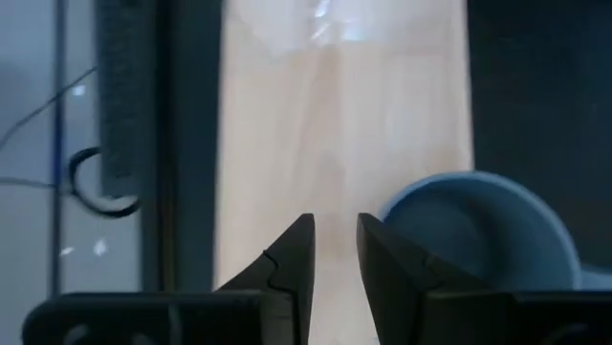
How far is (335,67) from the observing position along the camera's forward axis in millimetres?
256

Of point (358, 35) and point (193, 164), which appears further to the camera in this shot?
point (193, 164)

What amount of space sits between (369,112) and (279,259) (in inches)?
7.77

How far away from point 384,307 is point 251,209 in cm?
19.2

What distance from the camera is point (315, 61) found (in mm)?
260

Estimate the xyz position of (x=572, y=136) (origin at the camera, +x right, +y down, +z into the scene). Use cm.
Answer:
(21.7, -3.2, 25.1)

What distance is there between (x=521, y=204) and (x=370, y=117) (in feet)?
0.418

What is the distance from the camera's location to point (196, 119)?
1.062 ft

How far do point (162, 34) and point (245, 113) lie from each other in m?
0.165

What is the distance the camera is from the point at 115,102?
1.138 ft

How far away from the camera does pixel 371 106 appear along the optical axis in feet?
0.809

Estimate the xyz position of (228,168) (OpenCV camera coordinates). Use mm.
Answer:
(-69, -6, 267)

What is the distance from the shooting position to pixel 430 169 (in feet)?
0.763

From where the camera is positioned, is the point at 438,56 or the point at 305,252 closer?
the point at 305,252

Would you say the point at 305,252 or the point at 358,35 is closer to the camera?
the point at 305,252

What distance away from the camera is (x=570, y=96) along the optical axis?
255 mm

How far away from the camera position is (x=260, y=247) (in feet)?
0.828
